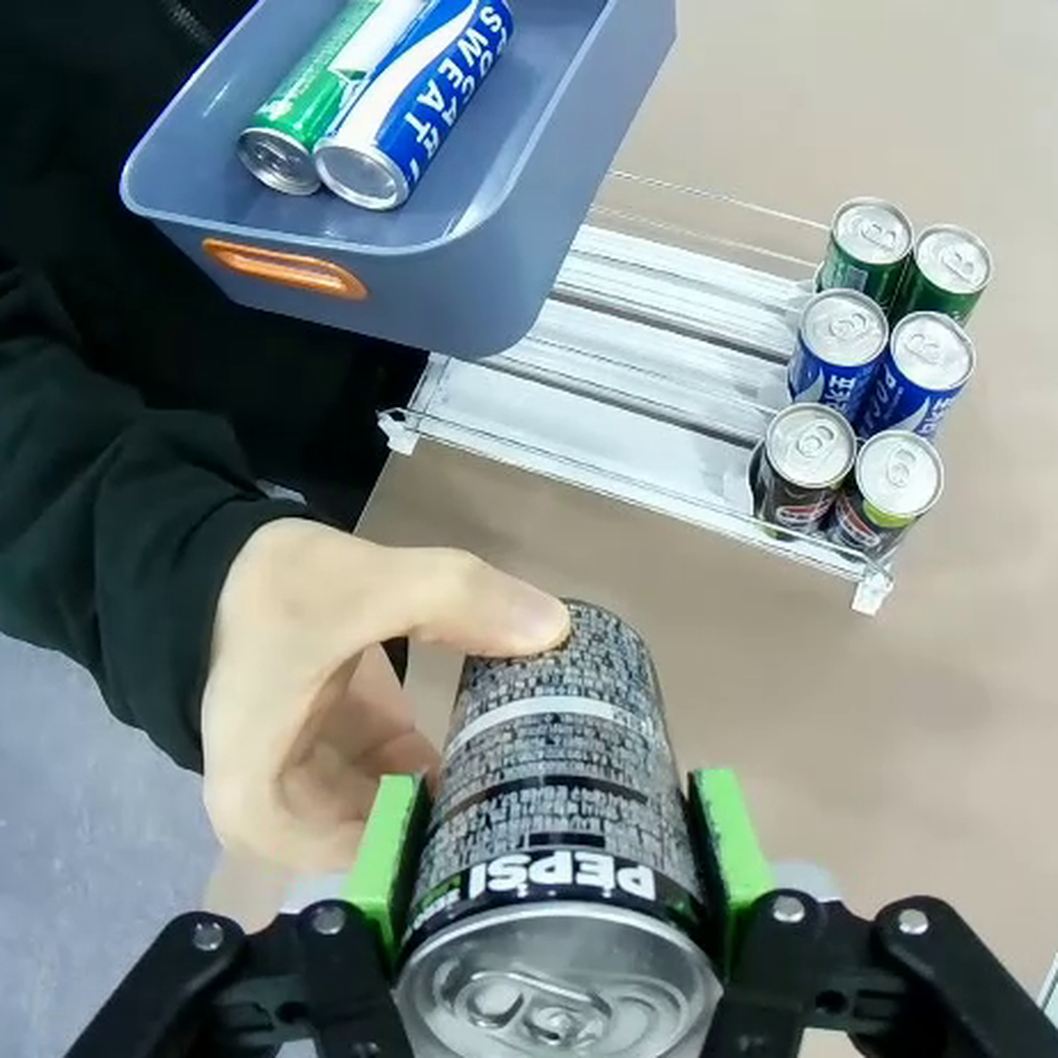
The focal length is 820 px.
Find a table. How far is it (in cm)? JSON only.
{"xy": [972, 690], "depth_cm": 51.6}
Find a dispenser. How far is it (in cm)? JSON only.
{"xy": [617, 369], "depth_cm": 60.7}
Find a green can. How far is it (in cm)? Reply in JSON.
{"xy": [312, 97], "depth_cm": 34.3}
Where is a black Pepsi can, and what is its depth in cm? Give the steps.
Position in the image: (548, 768)
Edge pixels: (420, 847), (695, 847)
Span in the image = 695 - 420 = 275 px
True span ≈ 4.5 cm
Distance from the camera = focal length · true span / span in the image = 820 · 4.5 / 275 = 13.4 cm
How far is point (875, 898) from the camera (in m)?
0.493
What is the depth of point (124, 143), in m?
0.380
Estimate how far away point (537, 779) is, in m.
0.132
